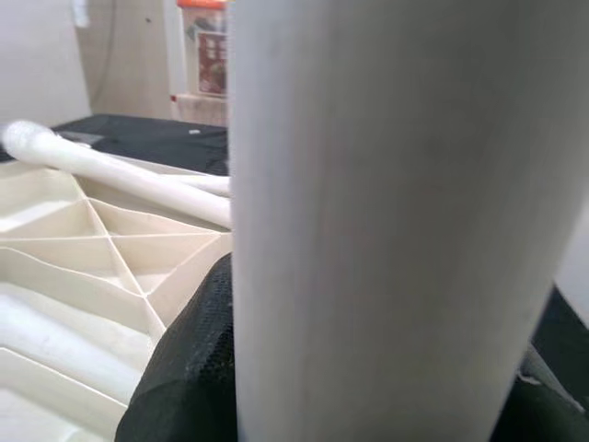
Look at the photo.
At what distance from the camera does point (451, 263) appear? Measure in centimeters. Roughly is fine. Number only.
5

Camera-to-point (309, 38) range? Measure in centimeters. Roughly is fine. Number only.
4

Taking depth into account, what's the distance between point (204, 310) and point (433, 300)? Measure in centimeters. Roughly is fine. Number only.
4

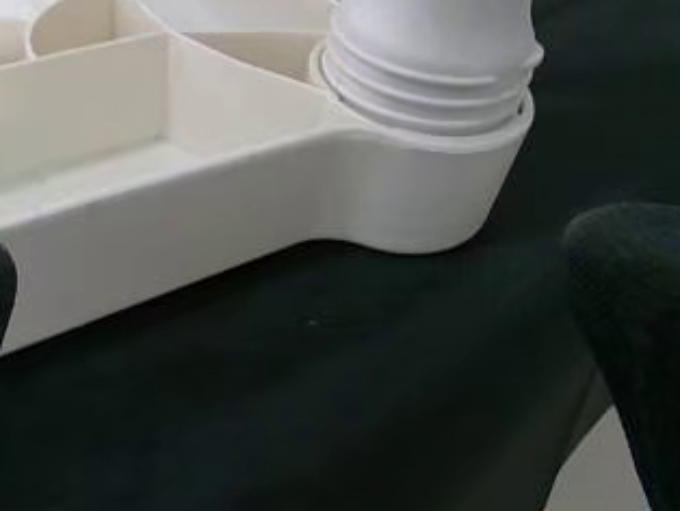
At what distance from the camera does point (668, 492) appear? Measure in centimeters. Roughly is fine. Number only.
9

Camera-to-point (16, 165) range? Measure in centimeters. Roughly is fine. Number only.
22

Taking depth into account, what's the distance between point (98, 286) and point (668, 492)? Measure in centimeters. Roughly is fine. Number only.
13

